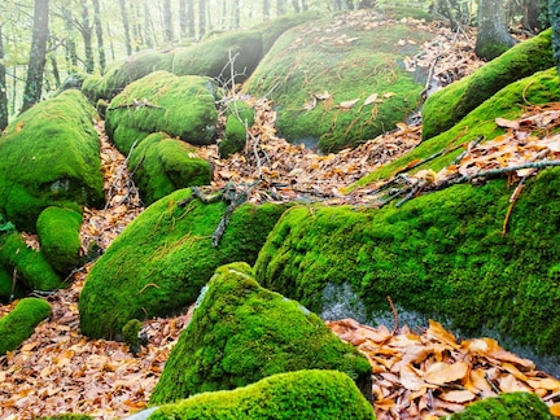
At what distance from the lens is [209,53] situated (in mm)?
10286

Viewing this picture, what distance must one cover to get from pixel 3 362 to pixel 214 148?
4308 millimetres

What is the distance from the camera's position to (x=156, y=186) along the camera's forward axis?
7.15 metres

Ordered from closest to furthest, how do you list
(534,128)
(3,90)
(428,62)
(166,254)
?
1. (534,128)
2. (166,254)
3. (428,62)
4. (3,90)

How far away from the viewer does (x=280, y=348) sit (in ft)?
7.68

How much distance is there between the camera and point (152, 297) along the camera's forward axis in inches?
190

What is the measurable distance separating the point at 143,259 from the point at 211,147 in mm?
2980

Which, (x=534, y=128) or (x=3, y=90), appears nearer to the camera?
(x=534, y=128)

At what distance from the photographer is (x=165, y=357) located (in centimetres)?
411

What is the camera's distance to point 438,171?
144 inches

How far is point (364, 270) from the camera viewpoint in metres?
3.20

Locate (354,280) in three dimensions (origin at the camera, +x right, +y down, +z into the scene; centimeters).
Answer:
(52, 50, 323)

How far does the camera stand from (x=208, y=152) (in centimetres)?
741

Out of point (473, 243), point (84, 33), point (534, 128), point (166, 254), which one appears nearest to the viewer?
point (473, 243)

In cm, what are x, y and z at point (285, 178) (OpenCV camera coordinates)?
(7, -45, 625)

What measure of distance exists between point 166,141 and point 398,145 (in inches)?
152

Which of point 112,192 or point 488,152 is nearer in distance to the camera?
point 488,152

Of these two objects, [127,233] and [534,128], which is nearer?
[534,128]

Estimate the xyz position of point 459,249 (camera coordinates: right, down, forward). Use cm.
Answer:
(111, 24, 286)

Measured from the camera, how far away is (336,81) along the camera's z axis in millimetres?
7635

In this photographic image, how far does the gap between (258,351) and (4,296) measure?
5999mm

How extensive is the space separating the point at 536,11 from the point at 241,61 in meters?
5.80

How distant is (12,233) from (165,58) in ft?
20.4
